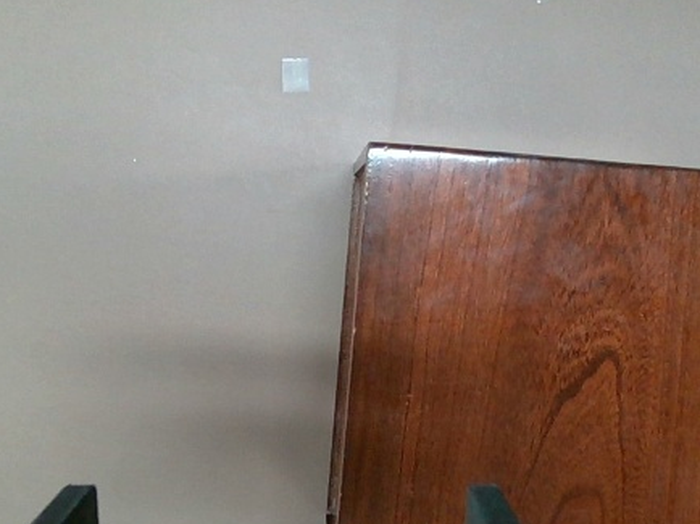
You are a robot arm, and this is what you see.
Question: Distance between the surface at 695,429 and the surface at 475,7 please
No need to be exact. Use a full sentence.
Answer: The direct distance between the surface at 695,429 and the surface at 475,7 works out to 15 inches.

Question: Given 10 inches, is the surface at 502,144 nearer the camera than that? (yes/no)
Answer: No

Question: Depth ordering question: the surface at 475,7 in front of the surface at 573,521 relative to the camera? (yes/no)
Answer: No

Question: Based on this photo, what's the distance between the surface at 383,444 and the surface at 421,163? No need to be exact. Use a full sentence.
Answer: Measured in 3D, the distance from the surface at 383,444 to the surface at 421,163 is 7 inches.

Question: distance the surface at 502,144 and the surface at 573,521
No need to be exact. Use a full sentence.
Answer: The surface at 502,144 and the surface at 573,521 are 13 inches apart.

